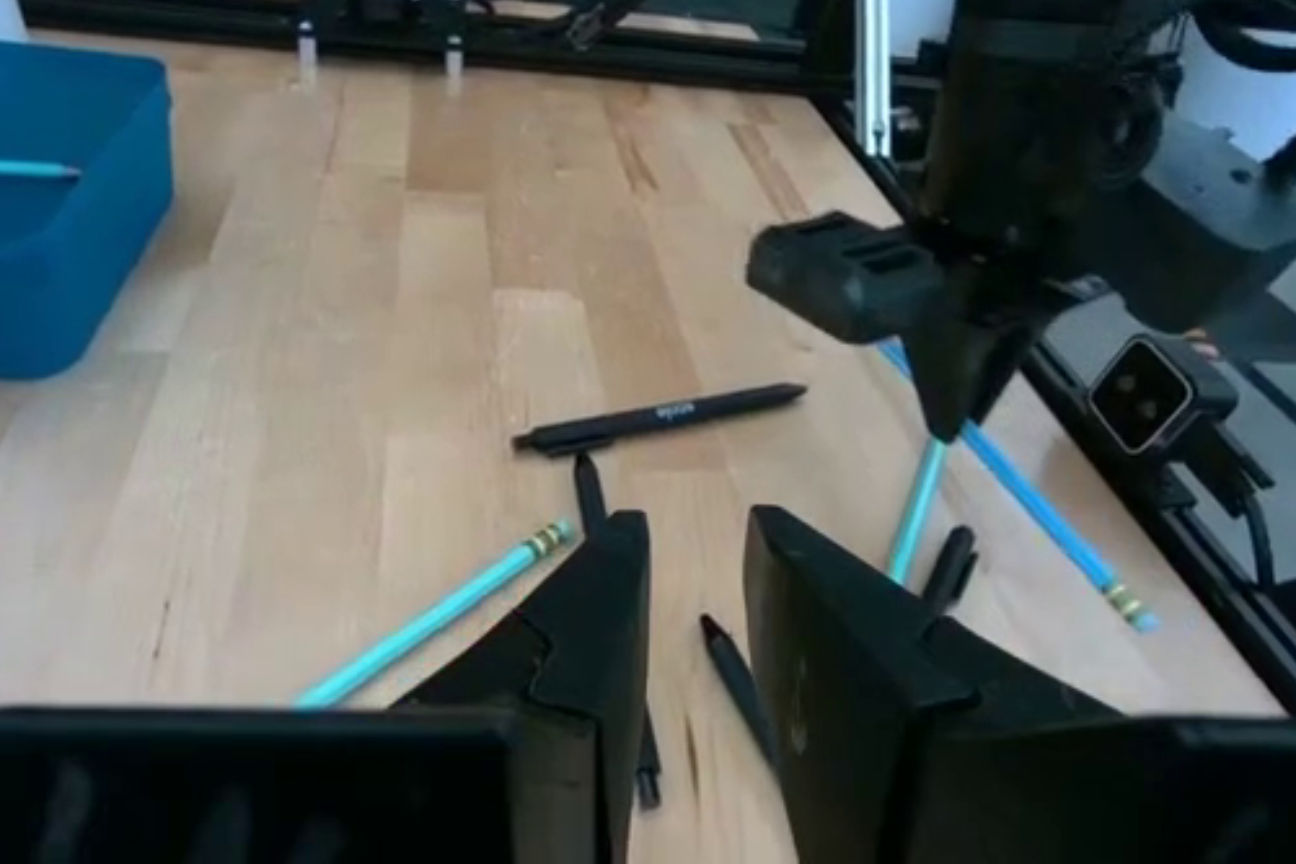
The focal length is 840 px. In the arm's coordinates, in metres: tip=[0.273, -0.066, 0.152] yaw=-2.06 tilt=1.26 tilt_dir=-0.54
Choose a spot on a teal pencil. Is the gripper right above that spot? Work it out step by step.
Teal pencil: pixel (435, 611)
Spot straight below the gripper: below the picture
Offset right in the picture: about -0.045 m
Offset up in the picture: about 0.104 m
Picture right, in the arm's axes = (cos(yaw), sin(yaw)) = (cos(-2.06), sin(-2.06)) = (-0.470, -0.883)
Picture up, in the arm's axes = (-sin(yaw), cos(yaw)) = (0.883, -0.470)
Move = offset right * picture right + offset up * picture up = -0.045 * (-0.470, -0.883) + 0.104 * (0.883, -0.470) = (0.113, -0.009) m
Target = tip + move = (0.273, -0.066) + (0.113, -0.009) = (0.386, -0.075) m
Length of the move = sqrt(0.113^2 + (-0.009)^2) = 0.113 m
Lined up (within 0.02 m)? 0.113 >= 0.02, so no
